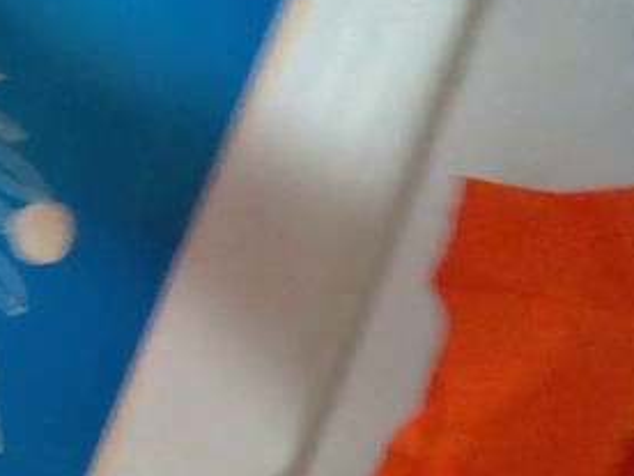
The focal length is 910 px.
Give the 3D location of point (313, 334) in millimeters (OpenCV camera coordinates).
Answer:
(-4, 65, 615)

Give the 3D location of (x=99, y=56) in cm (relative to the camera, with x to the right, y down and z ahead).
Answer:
(-12.9, -10.8, 53.0)

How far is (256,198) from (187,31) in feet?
0.375

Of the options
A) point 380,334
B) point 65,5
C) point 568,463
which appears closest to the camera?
point 568,463

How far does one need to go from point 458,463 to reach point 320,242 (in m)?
0.206

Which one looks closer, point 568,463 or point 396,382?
point 568,463

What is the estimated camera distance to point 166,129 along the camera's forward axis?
21.86 inches

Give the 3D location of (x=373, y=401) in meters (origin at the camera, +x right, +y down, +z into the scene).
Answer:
(0.033, 0.101, 0.564)

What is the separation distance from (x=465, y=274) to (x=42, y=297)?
23.8 cm

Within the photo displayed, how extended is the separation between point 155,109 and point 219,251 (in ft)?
0.322

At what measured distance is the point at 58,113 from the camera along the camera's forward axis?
514mm

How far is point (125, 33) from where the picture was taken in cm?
54.0

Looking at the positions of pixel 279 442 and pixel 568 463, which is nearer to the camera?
pixel 568 463

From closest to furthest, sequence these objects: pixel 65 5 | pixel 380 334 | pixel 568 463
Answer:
1. pixel 568 463
2. pixel 65 5
3. pixel 380 334

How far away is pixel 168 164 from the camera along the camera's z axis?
55.6 cm

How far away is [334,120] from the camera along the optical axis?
0.629 metres

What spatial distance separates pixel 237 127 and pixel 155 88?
0.203 ft

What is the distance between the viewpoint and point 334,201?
627 mm

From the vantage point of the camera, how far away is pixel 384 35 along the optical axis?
0.655 m

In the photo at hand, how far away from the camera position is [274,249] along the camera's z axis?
0.599 metres

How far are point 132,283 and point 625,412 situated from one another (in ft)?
0.927

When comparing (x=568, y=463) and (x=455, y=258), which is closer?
(x=568, y=463)

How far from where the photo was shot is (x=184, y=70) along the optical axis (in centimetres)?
56.3
